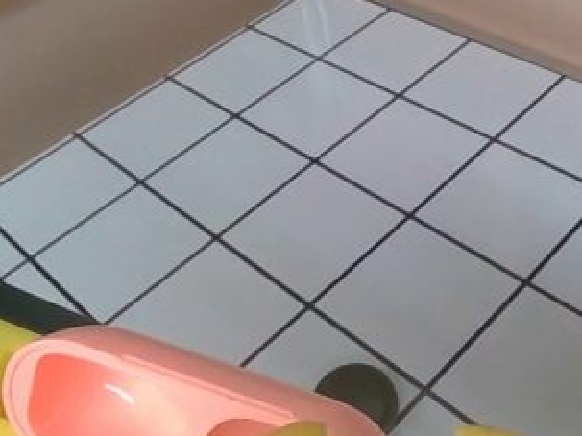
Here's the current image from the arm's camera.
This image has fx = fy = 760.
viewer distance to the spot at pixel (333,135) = 61.8cm.
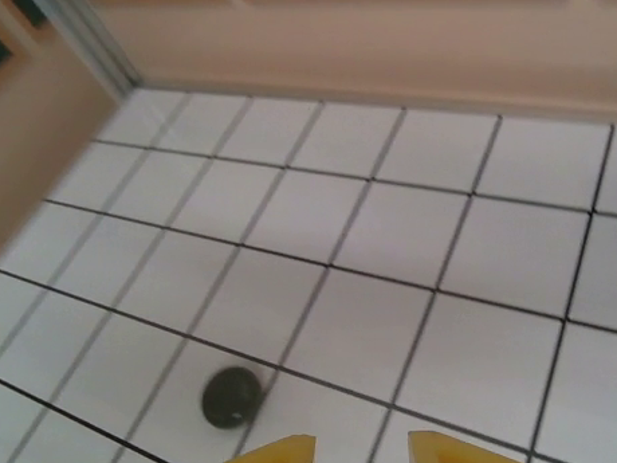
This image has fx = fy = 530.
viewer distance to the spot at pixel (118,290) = 54.2cm.
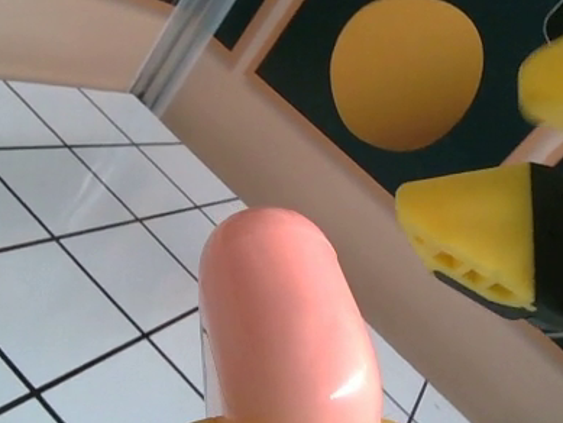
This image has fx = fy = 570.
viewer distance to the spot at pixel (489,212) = 21.7cm.
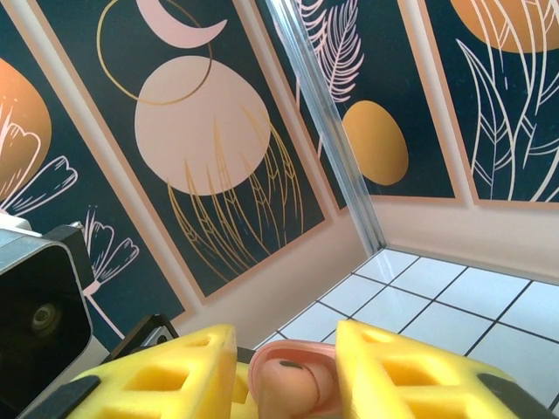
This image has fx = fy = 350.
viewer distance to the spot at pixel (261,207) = 70.6cm.
